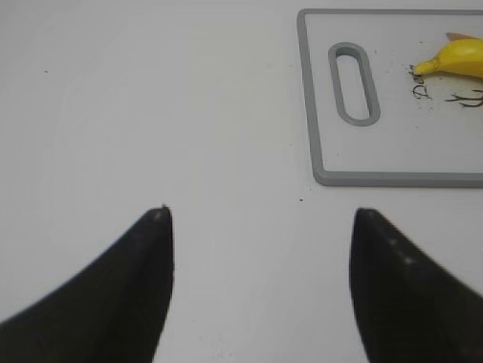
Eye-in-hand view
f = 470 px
Exercise: find the lateral displacement from the fingertips to the board at [313, 94]. Give it in mm.
53 millimetres right
What's the forward offset of the board at [313, 94] from the fingertips along the tool axis (mm)?
329 millimetres
